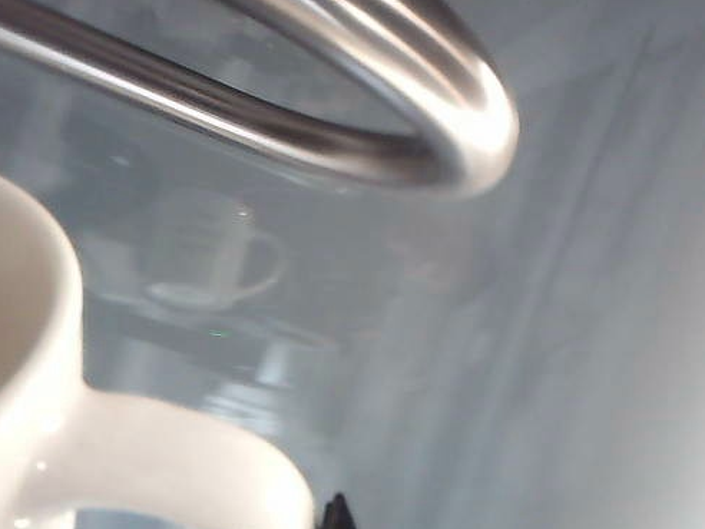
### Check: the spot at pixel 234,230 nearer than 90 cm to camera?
yes

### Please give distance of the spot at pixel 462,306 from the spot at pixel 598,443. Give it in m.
0.12 m

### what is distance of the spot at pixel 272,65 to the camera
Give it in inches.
14 in

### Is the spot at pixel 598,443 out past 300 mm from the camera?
yes

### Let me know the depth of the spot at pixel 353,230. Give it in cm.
36 cm

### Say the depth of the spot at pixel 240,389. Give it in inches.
15 in

